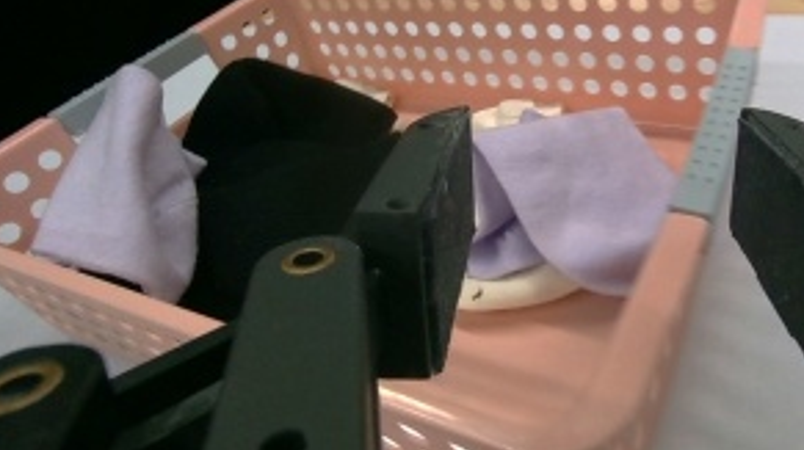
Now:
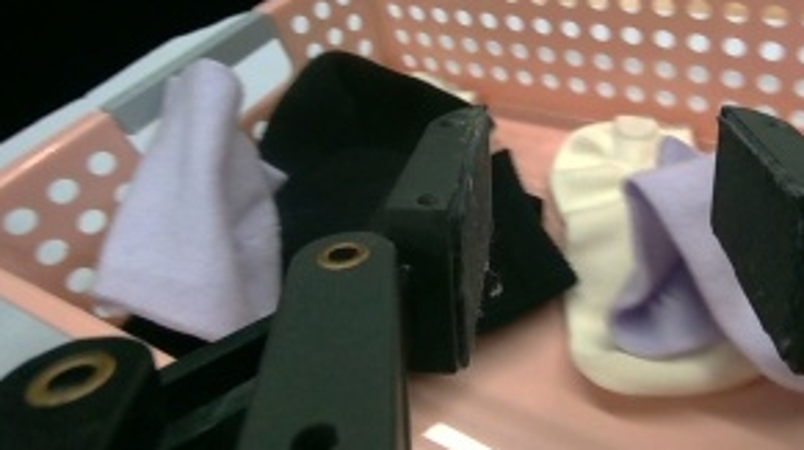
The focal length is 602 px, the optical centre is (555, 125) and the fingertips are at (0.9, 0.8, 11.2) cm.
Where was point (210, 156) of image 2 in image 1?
[129, 140]
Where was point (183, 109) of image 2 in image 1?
[110, 106]
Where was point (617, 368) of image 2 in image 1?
[468, 291]
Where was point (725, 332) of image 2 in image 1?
[541, 253]
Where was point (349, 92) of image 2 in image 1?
[262, 93]
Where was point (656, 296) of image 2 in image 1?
[500, 233]
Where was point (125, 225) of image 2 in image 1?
[63, 197]
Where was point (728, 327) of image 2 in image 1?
[536, 243]
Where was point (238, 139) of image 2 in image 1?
[161, 132]
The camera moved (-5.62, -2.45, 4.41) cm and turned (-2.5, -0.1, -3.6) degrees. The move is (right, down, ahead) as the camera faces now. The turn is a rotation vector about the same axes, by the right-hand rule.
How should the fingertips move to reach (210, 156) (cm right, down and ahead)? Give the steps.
Same point in image 1: (129, 140)
Lens distortion: small
Without the rotation = (129, 140) rotated by (2.5, 0.1, 3.6) degrees = (131, 87)
Disparity in x = 131 - 210 = -79 px
Pixels from centre = 131 - 555 = -424 px
Depth = (focal length × move right - pixels from centre × move ahead) / disparity = (602 × (-5.62) - (-424) × 4.41) / (-79) = (-3383.24 - (-1869.84)) / (-79) = -1513.4 / (-79) = 19.2 cm
Right of the camera = (x - centre x) × depth / focal length = (210 - 555) × 19.2 / 602 = -11.0 cm
Down from the camera = (y - centre y) × depth / focal length = (156 - 125) × 19.2 / 602 = 1.0 cm
From the fingertips = (right, down, depth) - fingertips = (-11.0, 1.0, 19.2) - (0.9, 0.8, 11.2) = (-11.9, 0.2, 8.0) cm
Would closing now pinch that exact spot? no
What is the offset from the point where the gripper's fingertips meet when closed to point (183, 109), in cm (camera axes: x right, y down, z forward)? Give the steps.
Same point in image 1: (110, 106)
Lens distortion: small
Without the rotation = (110, 106) rotated by (2.5, 0.1, 3.6) degrees = (113, 52)
Disparity in x = 113 - 183 = -70 px
Pixels from centre = 113 - 555 = -442 px
Depth = (focal length × move right - pixels from centre × move ahead) / disparity = (602 × (-5.62) - (-442) × 4.41) / (-70) = (-3383.24 - (-1949.22)) / (-70) = -1434.02 / (-70) = 20.5 cm
Right of the camera = (x - centre x) × depth / focal length = (183 - 555) × 20.5 / 602 = -12.7 cm
Down from the camera = (y - centre y) × depth / focal length = (109 - 125) × 20.5 / 602 = -0.5 cm
From the fingertips = (right, down, depth) - fingertips = (-12.7, -0.5, 20.5) - (0.9, 0.8, 11.2) = (-13.6, -1.3, 9.3) cm
Would closing now pinch that exact spot? no
